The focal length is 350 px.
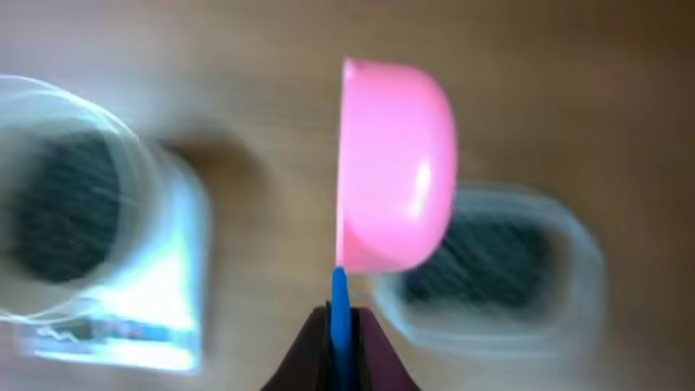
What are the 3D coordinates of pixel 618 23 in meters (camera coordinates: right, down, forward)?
(0.262, -0.164, 0.333)

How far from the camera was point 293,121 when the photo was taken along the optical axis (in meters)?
0.345

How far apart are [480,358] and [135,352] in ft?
1.093

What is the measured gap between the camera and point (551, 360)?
1.107ft

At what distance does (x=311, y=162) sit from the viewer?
344 millimetres

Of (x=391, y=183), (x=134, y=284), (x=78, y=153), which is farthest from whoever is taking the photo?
(x=134, y=284)

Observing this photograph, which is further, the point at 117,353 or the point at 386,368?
the point at 117,353

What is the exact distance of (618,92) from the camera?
333 mm

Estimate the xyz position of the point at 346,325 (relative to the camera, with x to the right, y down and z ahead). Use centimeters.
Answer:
(0.1, 2.9, 7.9)

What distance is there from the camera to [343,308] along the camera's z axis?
83 mm

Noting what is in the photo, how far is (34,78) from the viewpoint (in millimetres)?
354

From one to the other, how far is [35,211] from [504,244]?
0.419 metres

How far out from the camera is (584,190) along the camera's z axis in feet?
1.099

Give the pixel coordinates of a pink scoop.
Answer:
(396, 163)

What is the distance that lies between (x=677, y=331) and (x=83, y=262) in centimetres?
54.4

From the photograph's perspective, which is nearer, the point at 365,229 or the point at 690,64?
the point at 365,229

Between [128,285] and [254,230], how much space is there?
4.91 inches

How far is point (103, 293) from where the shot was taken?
328 mm
